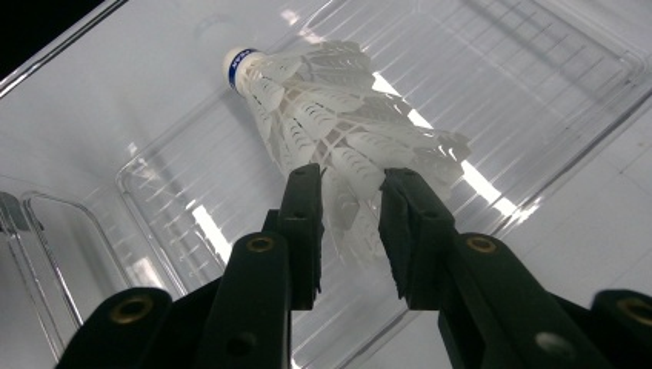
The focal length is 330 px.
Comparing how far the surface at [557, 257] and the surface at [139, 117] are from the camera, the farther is the surface at [139, 117].
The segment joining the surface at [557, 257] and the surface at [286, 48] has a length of 18.2 centimetres.
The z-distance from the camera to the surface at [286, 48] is 20.4 centimetres.
